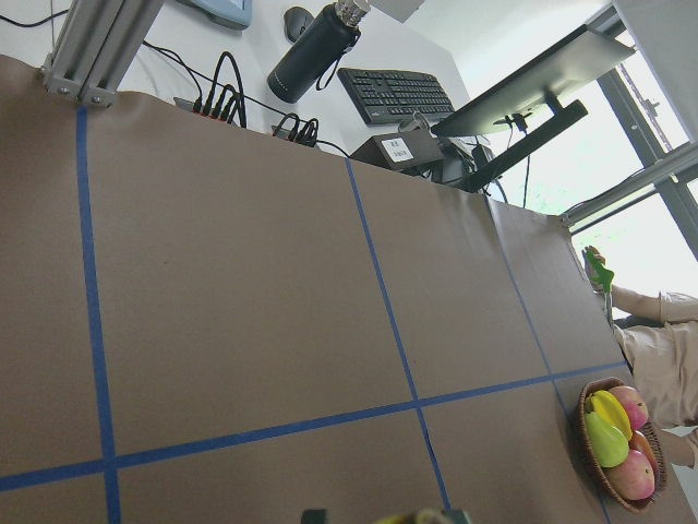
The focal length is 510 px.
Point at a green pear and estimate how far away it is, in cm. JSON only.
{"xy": [609, 442], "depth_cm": 85.7}
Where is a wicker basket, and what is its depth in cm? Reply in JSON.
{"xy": [636, 507], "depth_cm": 88.4}
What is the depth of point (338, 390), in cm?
60.2
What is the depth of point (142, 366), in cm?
46.2
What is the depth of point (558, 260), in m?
1.23
